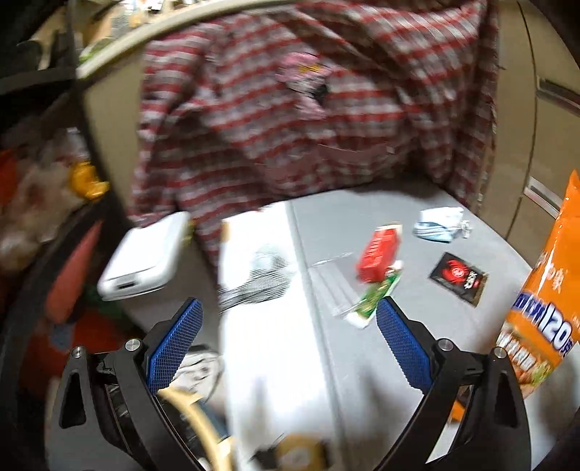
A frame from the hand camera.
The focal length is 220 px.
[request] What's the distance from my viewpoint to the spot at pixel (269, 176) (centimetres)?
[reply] around 49 centimetres
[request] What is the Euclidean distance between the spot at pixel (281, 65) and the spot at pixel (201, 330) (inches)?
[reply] around 24 inches
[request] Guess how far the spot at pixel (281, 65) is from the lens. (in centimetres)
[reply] around 36 centimetres
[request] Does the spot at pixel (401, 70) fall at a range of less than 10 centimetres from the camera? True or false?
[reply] false
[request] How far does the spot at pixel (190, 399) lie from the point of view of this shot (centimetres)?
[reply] around 21 centimetres
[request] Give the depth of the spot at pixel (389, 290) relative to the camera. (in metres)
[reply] around 0.27 metres
